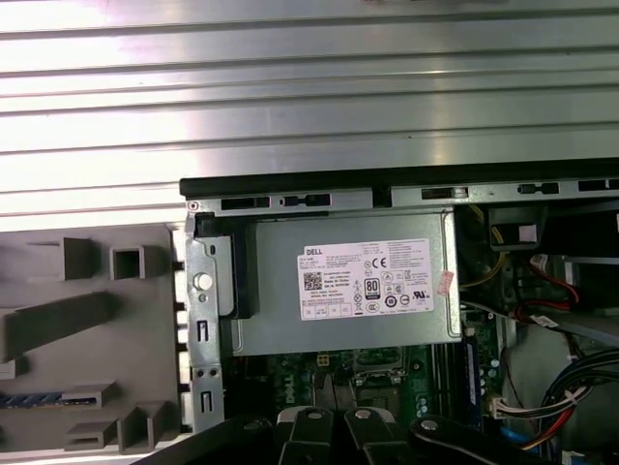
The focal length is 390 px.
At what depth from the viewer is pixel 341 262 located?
0.730 ft

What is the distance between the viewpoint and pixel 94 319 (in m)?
0.35

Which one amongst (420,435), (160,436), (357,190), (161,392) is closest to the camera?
(420,435)

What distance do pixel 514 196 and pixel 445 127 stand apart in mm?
193

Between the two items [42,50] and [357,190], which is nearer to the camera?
[357,190]

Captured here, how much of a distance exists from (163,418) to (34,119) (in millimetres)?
320

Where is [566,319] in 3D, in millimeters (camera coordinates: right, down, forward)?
(195, 61, 286)

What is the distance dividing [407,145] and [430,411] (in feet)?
0.85

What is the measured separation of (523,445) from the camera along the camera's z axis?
1.075 feet

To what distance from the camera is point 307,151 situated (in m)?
0.38

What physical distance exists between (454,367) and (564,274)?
12.6cm

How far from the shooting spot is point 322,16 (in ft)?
1.27

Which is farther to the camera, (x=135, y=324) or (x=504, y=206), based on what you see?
(x=135, y=324)

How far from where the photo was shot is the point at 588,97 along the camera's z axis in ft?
1.28

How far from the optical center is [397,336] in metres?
0.22

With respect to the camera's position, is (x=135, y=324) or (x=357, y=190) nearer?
(x=357, y=190)

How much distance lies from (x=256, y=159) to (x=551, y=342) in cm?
34.5

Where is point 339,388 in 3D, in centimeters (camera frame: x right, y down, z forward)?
(3.0, 14.1, 35.8)

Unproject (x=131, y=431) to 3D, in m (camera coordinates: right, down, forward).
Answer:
(-0.157, 0.172, 0.337)

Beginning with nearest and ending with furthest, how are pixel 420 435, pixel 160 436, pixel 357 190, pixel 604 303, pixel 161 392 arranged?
pixel 420 435 → pixel 357 190 → pixel 604 303 → pixel 160 436 → pixel 161 392

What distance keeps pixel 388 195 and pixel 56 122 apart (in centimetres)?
35.3

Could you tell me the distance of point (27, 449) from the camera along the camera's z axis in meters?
0.36

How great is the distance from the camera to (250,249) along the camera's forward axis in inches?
8.58
